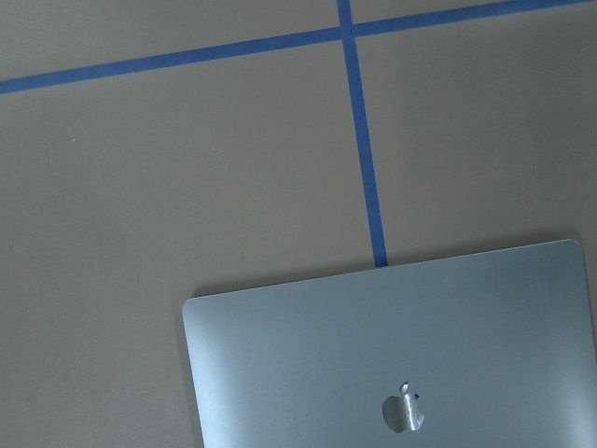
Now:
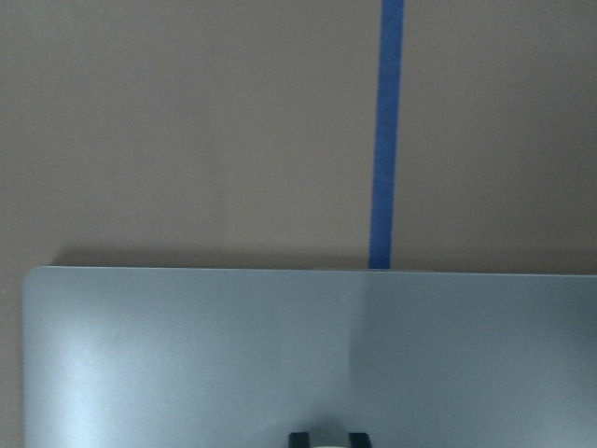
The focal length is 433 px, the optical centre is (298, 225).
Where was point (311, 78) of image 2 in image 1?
[329, 163]
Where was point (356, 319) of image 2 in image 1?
[381, 297]
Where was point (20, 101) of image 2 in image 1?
[163, 205]
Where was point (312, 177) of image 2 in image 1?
[340, 219]
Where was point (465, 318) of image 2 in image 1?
[444, 285]
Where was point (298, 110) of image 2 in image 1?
[325, 182]
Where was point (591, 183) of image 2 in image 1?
[504, 193]
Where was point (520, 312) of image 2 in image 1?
[475, 276]
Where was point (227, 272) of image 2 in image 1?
[301, 283]
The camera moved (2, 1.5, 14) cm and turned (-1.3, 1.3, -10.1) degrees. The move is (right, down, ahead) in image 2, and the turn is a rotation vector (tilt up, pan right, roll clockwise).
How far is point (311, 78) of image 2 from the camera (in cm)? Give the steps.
In image 1: (329, 163)
Lens distortion: small
Corrected for the turn = (329, 163) rotated by (1.3, -1.3, 10.1) degrees = (331, 159)
Disparity in y = 159 - 78 = 81 px
Pixels from centre = 159 - 225 = -66 px
Depth = (focal length * move down - pixels from centre * move ahead) / disparity = (433 * 1.5 - (-66) * 14) / 81 = (649.5 - (-924)) / 81 = 1573.5 / 81 = 19.4 cm
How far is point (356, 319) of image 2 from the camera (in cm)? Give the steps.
In image 1: (381, 297)
Lens distortion: small
Corrected for the turn = (381, 297) rotated by (1.3, -1.3, 10.1) degrees = (358, 299)
Disparity in y = 299 - 319 = -20 px
Pixels from centre = 299 - 225 = 74 px
Depth = (focal length * move down - pixels from centre * move ahead) / disparity = (433 * 1.5 - 74 * 14) / (-20) = (649.5 - 1036) / (-20) = -386.5 / (-20) = 19.3 cm
